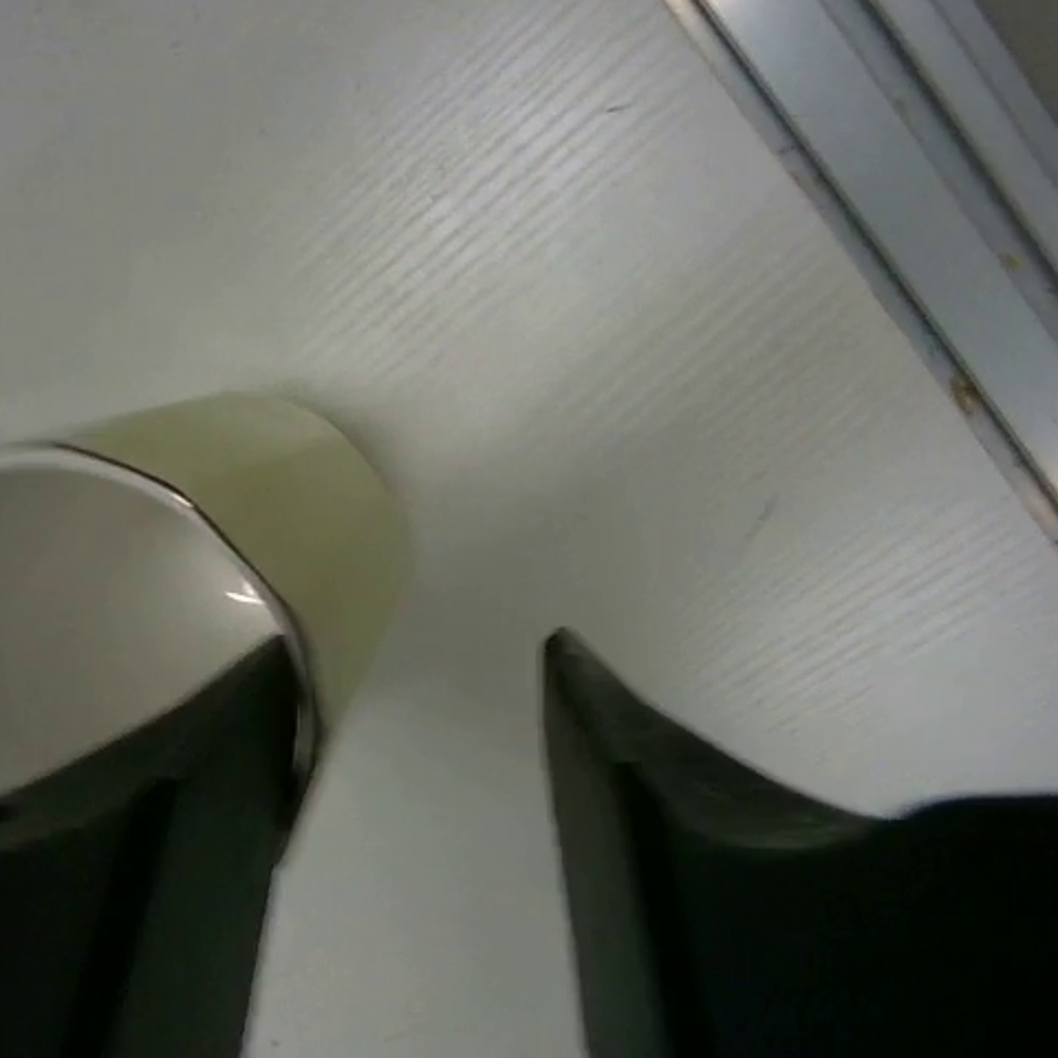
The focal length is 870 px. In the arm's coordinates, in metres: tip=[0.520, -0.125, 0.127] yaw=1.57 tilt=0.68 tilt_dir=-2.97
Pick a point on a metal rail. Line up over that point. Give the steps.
Metal rail: at (931, 243)
Spot straight below the gripper: (480, 536)
Gap right in the picture: about 0.112 m
Gap up in the picture: about 0.075 m
Picture right, in the arm's axes = (cos(yaw), sin(yaw)) = (cos(1.57), sin(1.57)) = (0.001, 1.000)
Picture up, in the arm's axes = (-sin(yaw), cos(yaw)) = (-1.000, 0.001)
Move = gap right * picture right + gap up * picture up = 0.112 * (0.001, 1.000) + 0.075 * (-1.000, 0.001) = (-0.075, 0.112) m
New position = tip + move = (0.520, -0.125) + (-0.075, 0.112) = (0.445, -0.013) m
Length of the move = sqrt((-0.075)^2 + 0.112^2) = 0.135 m
Lined up to begin with (within 0.02 m)? 0.135 >= 0.02, so no
